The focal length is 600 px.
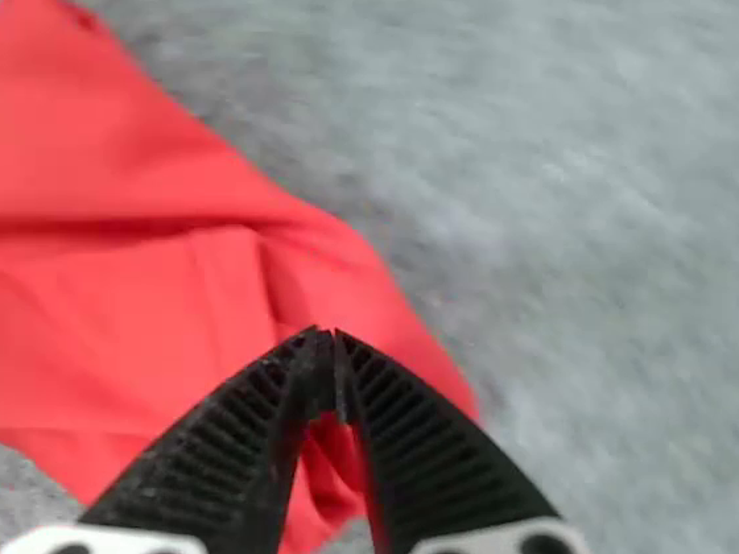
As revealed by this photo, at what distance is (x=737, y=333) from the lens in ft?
0.682

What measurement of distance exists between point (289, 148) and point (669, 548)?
21.2 cm

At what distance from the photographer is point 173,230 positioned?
0.181 meters

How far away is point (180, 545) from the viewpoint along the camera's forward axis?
75 mm

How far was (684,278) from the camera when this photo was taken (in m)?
0.199

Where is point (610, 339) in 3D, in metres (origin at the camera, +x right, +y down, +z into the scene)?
(0.081, 0.021, 0.205)

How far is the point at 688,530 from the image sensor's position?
23.7cm

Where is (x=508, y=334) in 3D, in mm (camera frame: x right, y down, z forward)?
(46, 19, 202)

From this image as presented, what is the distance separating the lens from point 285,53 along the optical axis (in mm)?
168

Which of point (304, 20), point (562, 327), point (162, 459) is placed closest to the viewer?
point (162, 459)

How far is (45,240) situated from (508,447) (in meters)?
0.169

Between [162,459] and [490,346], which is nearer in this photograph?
[162,459]

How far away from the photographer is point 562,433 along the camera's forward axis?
0.217 m

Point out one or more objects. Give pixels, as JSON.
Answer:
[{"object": "red shirt", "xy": [103, 280]}]

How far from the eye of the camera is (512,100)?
176mm

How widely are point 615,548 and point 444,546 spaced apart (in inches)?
7.73

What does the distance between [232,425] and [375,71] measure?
0.366 ft

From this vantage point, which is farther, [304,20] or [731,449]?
[731,449]
